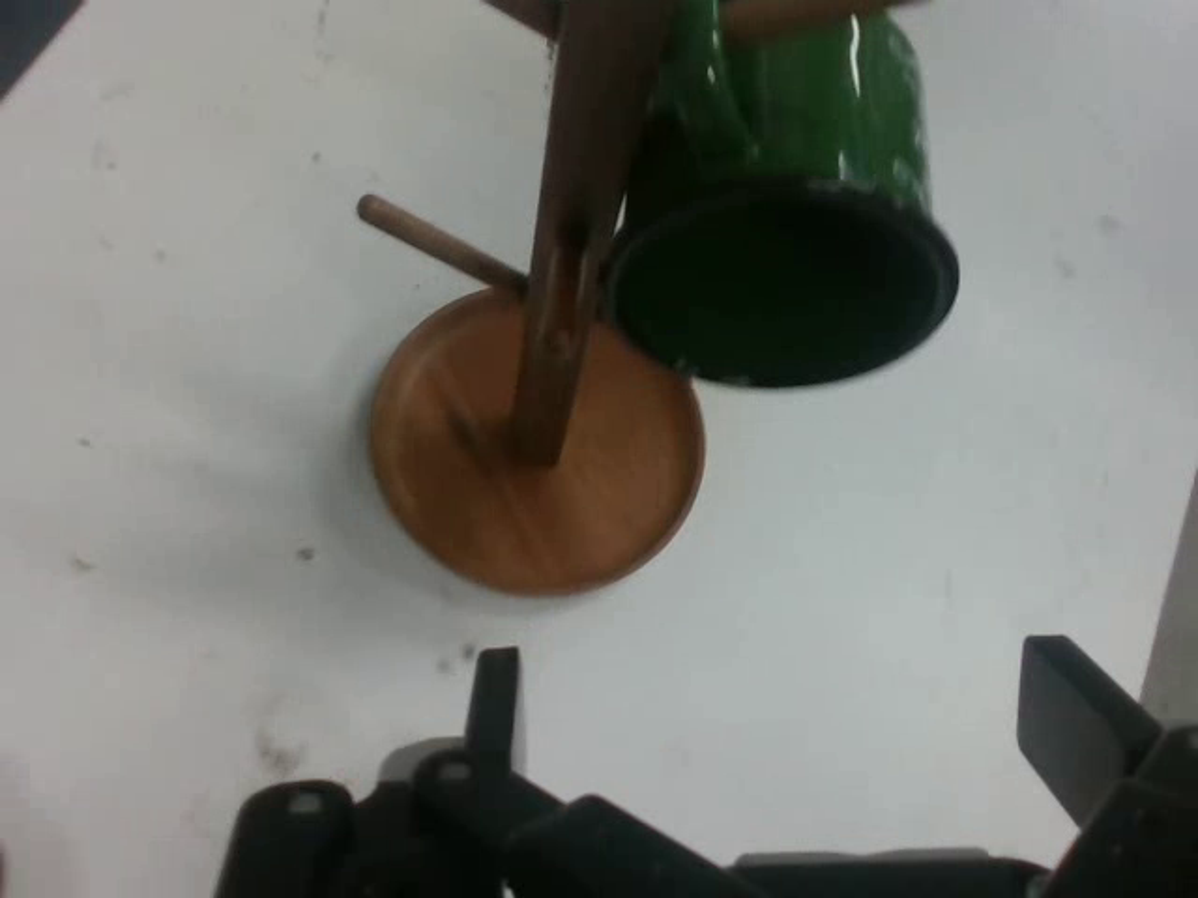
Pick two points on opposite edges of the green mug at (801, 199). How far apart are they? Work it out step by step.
Real size ~ 7.4 cm
Opposite edges: (629, 184), (929, 211)
Size in pixels = sqrt((929 - 629)**2 + (211 - 184)**2) = 301 px
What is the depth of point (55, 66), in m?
0.566
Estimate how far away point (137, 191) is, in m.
0.548
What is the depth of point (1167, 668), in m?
0.518
